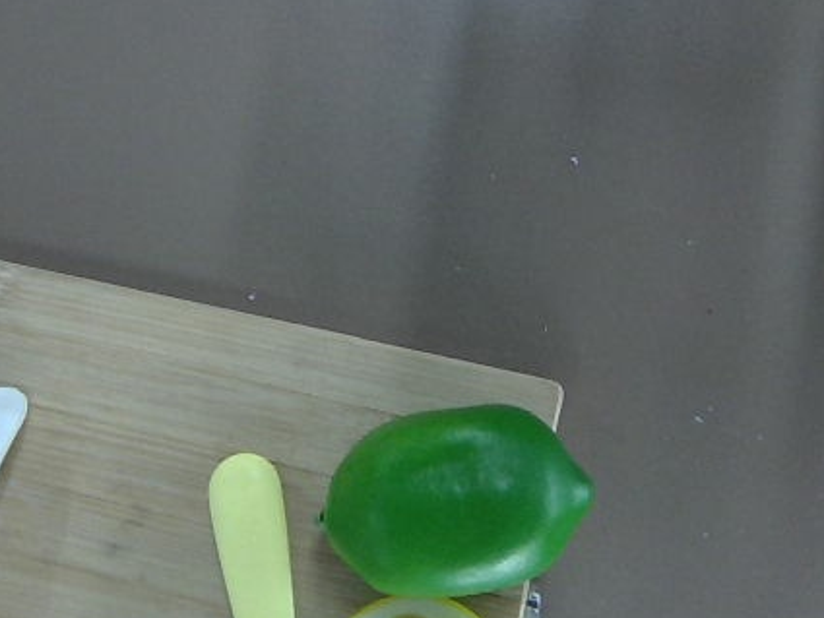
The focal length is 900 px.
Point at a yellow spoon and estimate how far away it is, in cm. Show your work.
Pixel: (247, 496)
Edge pixels: (222, 568), (290, 559)
Span in the image = sqrt((290 - 222)**2 + (568 - 559)**2) = 69 px
Actual span ~ 2.0 cm
Depth = focal length * actual span / span in the image = 900 * 2.0 / 69 = 26.1 cm
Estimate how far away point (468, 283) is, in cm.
29.8
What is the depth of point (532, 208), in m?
0.300
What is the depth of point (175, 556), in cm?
27.5
